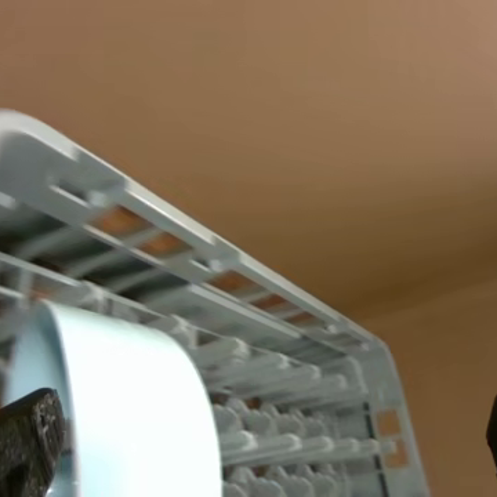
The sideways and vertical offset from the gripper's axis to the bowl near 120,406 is 44 mm to the left and 22 mm down.
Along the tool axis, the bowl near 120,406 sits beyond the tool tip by 24 mm.
